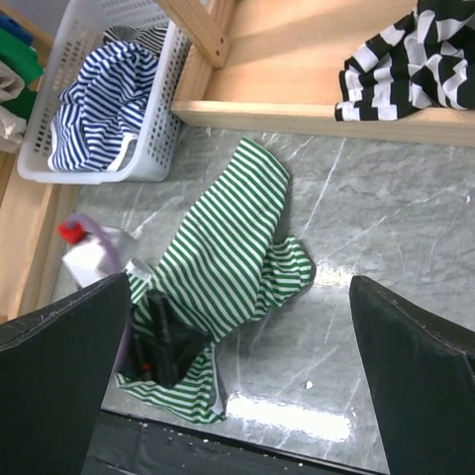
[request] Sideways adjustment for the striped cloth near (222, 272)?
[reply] 0.030 m left
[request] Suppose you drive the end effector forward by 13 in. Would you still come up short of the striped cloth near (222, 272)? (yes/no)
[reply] no
